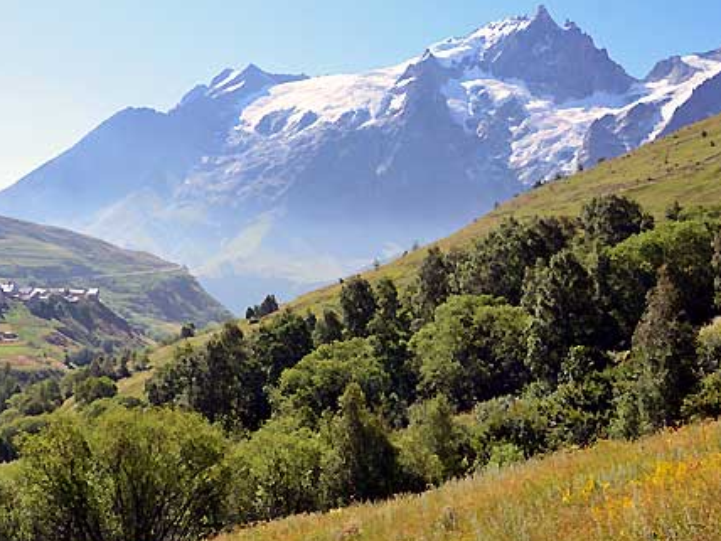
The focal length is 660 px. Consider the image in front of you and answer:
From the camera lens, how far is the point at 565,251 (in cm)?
7510

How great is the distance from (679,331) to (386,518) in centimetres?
3930

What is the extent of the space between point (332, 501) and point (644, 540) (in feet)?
163

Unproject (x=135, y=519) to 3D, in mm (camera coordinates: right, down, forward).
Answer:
(-15590, 17288, 44757)

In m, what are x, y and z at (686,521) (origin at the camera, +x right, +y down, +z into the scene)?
(4.16, 3.22, 8.68)

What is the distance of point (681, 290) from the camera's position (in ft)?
211

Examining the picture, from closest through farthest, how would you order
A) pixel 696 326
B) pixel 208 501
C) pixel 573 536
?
pixel 573 536
pixel 208 501
pixel 696 326

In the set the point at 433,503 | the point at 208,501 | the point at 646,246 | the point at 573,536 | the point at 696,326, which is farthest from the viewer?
the point at 646,246

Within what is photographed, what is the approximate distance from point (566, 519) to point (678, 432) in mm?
8658

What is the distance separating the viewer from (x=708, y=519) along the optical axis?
8.76 metres

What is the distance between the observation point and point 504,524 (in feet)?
39.1

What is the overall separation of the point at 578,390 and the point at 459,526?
48567 millimetres

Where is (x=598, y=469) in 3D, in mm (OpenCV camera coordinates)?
(5259, 4413, 14923)

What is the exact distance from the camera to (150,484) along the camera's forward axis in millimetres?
45056

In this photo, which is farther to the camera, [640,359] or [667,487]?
[640,359]

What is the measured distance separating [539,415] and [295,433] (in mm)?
24917

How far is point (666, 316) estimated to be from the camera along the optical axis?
52.4 metres

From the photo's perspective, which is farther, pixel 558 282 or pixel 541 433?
pixel 558 282

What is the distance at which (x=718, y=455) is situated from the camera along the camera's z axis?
12238 mm

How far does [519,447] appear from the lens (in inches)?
2129

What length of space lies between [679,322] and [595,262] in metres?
23.5

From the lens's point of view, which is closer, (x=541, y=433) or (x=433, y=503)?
(x=433, y=503)

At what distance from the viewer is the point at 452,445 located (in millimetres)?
58548
